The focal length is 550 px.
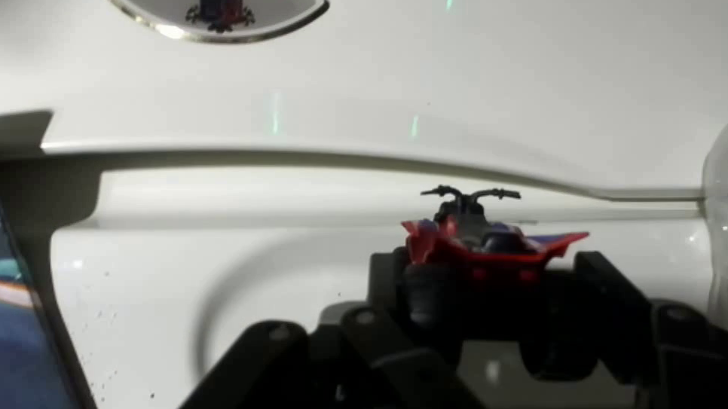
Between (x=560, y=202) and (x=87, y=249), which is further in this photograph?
(x=560, y=202)

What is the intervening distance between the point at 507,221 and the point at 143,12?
18.3 cm

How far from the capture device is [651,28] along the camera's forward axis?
28.0 cm

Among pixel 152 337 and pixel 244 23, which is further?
pixel 244 23

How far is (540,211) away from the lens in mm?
248

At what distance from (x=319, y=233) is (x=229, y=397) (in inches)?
5.03

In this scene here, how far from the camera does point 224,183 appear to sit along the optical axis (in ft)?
0.772

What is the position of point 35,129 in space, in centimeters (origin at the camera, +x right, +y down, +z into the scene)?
(-12.6, -2.9, 21.9)

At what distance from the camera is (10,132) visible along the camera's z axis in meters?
0.218

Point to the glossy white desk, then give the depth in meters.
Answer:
(542,77), 0.258 meters

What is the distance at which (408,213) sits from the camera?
0.238 metres

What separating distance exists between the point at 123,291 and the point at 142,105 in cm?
7.3

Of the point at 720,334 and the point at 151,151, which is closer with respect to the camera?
the point at 720,334

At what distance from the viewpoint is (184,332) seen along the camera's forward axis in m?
0.219

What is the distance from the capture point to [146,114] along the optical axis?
0.733 ft

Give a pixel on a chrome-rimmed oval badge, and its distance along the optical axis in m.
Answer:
(263, 12), 0.251 m

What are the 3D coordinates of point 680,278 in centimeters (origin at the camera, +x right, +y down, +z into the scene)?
(15.0, 3.5, 25.6)

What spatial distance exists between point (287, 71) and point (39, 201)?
11.3 cm

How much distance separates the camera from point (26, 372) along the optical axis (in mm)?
207
